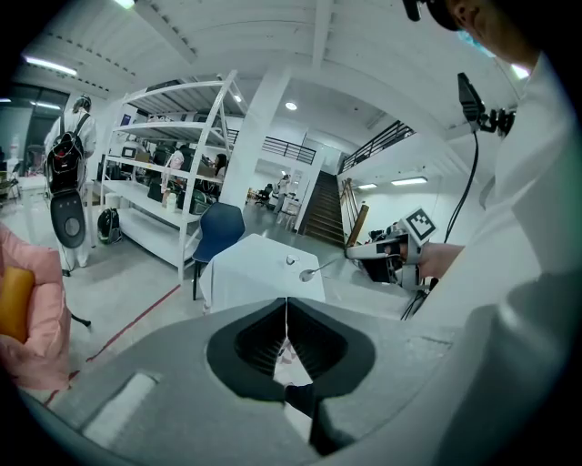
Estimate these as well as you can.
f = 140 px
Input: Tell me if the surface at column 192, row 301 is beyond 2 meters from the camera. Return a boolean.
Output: False
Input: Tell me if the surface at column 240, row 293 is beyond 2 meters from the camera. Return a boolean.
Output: False
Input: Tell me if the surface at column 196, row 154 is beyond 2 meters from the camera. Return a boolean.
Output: False
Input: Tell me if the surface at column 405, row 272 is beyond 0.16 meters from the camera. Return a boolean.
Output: True
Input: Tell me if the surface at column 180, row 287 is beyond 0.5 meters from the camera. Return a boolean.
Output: True
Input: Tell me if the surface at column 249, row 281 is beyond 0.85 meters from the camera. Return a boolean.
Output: False
